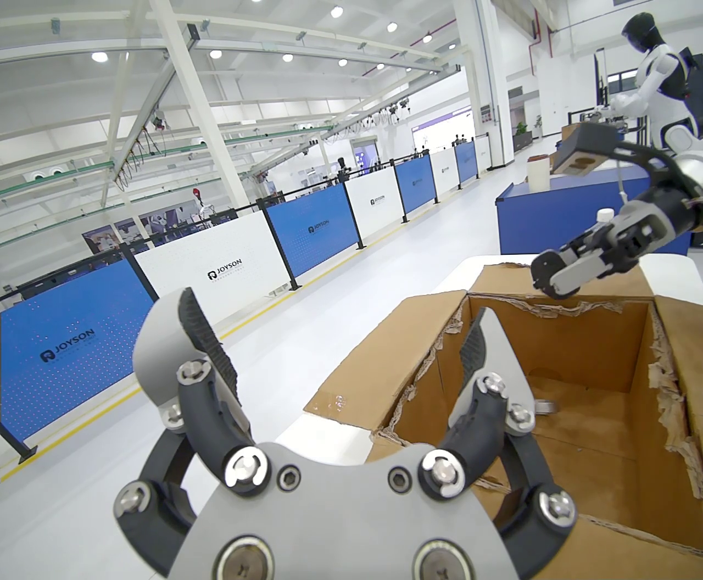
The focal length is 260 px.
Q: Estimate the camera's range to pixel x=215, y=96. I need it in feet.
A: 21.4 ft
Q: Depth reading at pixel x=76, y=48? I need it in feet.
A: 7.8 ft
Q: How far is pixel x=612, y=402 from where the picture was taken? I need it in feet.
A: 1.2 ft
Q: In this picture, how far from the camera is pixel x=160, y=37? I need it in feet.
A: 9.3 ft
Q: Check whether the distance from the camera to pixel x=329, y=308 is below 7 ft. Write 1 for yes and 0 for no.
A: 0
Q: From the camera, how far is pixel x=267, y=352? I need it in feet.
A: 7.2 ft
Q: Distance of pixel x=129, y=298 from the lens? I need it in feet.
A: 7.5 ft
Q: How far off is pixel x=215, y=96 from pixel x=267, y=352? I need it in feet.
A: 24.9 ft
